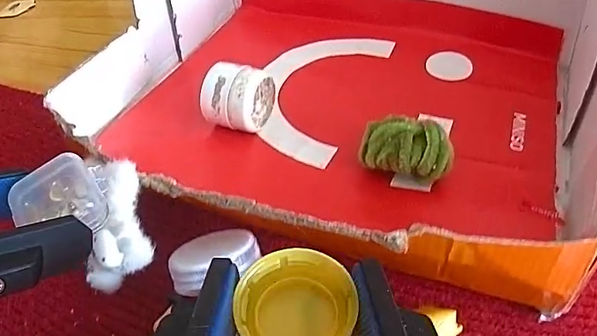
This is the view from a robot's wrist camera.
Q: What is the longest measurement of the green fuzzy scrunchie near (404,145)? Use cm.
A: around 4.5 cm
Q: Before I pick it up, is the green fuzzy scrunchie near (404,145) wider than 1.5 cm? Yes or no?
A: yes
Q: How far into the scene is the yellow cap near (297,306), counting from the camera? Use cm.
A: around 11.9 cm
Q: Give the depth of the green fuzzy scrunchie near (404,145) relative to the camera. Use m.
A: around 0.222 m
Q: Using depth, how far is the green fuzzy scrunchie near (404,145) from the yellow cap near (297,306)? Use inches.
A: around 4.8 in
